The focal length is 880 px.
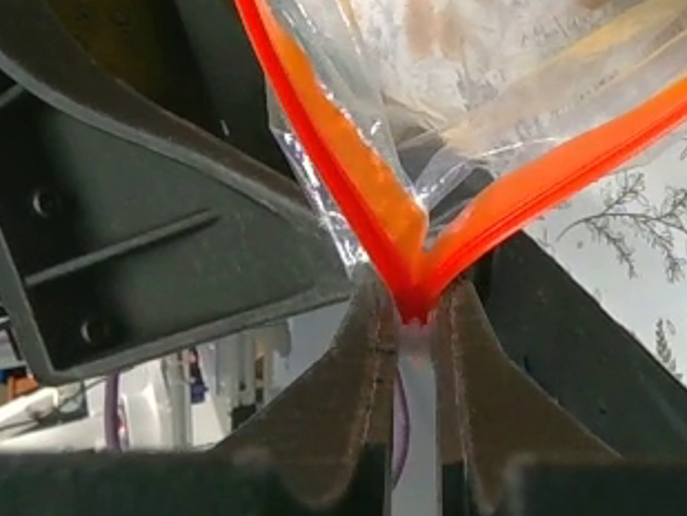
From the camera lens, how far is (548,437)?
3.27 inches

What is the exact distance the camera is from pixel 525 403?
0.09 m

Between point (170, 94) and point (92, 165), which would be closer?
point (92, 165)

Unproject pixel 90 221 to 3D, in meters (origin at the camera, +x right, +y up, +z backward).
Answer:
(-0.055, 0.008, -0.198)

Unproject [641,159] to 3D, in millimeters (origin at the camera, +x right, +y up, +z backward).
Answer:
(102, 34, -290)

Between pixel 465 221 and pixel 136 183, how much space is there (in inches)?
3.00

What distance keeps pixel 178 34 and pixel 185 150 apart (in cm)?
6.6

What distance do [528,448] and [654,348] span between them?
0.772 feet

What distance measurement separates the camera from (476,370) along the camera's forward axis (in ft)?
0.34

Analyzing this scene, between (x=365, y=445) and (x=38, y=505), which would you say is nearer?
(x=38, y=505)

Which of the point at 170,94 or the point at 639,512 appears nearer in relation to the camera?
the point at 639,512

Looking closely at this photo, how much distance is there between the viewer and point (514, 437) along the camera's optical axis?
84 mm

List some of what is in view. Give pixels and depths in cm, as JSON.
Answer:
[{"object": "zipper", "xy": [412, 272], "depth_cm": 14.0}]

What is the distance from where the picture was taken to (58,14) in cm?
20.7

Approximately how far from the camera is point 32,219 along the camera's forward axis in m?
0.20

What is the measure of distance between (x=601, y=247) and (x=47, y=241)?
7.97 inches

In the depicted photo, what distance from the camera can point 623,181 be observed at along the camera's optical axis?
30.2cm

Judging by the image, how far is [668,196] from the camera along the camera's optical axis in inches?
11.01
